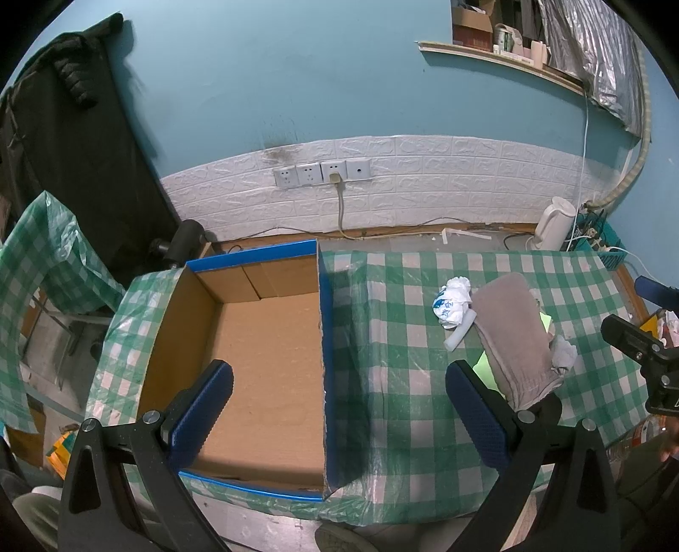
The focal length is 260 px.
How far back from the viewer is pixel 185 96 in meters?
0.578

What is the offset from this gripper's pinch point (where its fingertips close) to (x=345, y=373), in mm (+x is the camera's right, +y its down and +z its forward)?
(11, 82, 207)

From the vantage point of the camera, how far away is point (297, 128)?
0.719 m

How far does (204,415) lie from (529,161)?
3.710 feet

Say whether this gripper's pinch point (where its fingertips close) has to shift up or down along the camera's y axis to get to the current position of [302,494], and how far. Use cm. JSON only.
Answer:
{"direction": "down", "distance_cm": 14.0}

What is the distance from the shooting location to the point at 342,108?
664 millimetres

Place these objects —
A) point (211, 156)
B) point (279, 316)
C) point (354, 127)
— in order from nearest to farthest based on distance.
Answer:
point (279, 316) < point (354, 127) < point (211, 156)

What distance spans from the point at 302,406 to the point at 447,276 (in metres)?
0.307

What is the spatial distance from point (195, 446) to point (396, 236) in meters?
1.036

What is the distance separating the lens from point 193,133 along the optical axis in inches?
27.41

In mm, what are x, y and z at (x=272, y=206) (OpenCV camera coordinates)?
(-254, -311, 962)

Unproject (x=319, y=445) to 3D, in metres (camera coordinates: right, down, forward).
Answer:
(-0.024, 0.202, 0.287)

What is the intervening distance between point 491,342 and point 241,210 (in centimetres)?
97.3

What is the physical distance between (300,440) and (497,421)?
0.298 meters

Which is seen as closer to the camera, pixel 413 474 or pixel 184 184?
pixel 413 474

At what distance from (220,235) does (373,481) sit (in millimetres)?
1111

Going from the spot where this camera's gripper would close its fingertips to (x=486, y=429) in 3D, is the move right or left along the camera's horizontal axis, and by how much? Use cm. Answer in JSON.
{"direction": "right", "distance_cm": 4.9}

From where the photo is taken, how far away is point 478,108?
605 millimetres

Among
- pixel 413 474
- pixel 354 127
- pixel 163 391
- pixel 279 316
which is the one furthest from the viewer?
pixel 354 127

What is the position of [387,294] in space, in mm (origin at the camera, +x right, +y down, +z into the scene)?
(76, 14, 396)

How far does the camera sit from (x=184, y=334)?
34.4cm

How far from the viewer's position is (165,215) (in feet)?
2.921

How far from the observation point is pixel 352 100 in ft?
2.103

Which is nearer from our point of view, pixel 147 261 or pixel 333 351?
pixel 333 351

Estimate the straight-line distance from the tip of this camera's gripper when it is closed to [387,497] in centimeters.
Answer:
22.7

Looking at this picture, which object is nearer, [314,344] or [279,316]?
[314,344]

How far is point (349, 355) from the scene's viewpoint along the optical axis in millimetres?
351
